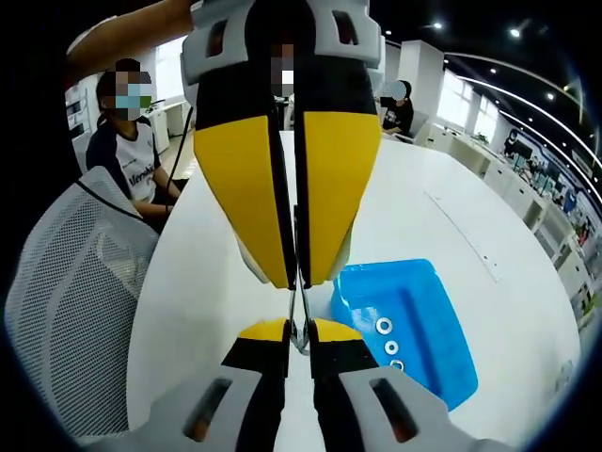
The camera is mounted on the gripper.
Estimate how far the container at [442, 321] lies from the spot at pixel [155, 311] in the physical scene.

32.1 centimeters or so.

Less than 10 centimeters from the camera: is that where the container at [442, 321] is? (yes/no)

No

Depth reading at the spot at pixel [171, 262]?

Estimated at 22.8 centimeters.

